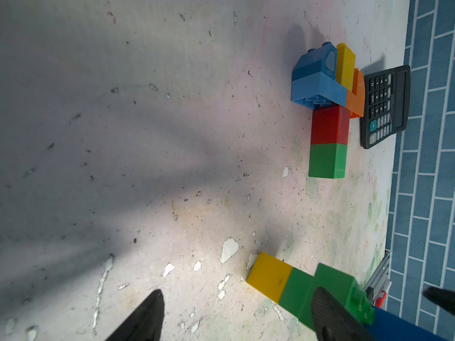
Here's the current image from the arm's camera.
Query: If you slide a sheet of paper down over the printed photo from its top edge, which of the yellow brick seen at column 270, row 274 or the green brick seen at column 328, row 155 gets hidden first?
Result: The green brick
Query: After flipping this image so left swaps with right, is the green brick seen at column 328, row 155 on the right or left?
Result: Left
Query: Should a hand pushing the green brick seen at column 328, row 155 toward the gripper rest on its left side, camera's view?
Result: No
